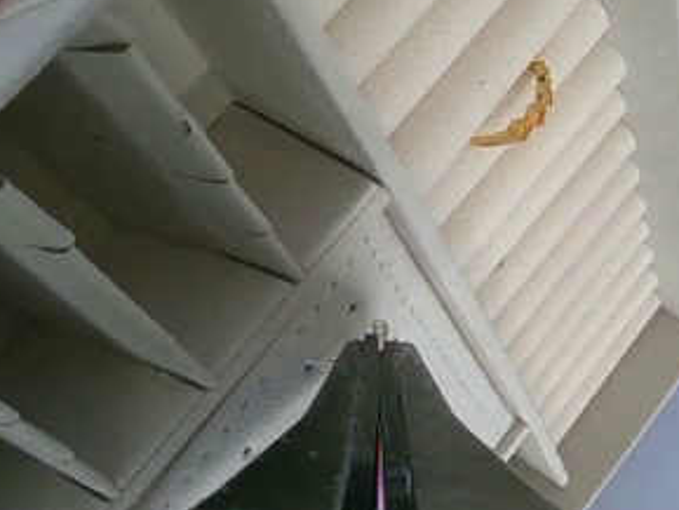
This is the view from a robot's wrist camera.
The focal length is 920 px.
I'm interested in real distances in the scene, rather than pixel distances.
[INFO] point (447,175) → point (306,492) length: 3.6 inches
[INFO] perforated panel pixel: (294,386)
